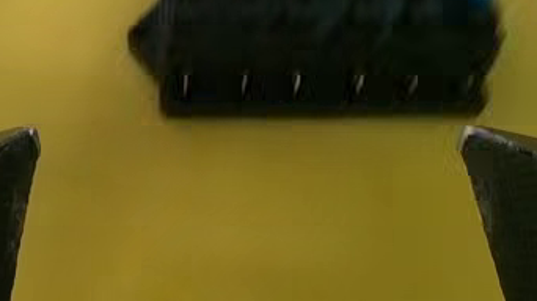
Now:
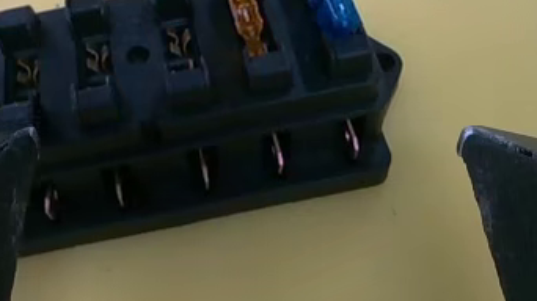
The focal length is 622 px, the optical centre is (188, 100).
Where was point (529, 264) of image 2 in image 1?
on the gripper
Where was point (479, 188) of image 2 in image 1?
on the gripper
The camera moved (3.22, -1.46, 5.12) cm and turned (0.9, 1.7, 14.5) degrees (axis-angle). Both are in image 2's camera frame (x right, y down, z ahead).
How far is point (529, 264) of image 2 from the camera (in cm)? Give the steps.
Same point in image 1: it moves with the camera, so can't triangulate
Depth ≈ 8.2 cm
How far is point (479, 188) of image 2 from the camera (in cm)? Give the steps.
Same point in image 1: it moves with the camera, so can't triangulate
Depth ≈ 9.6 cm
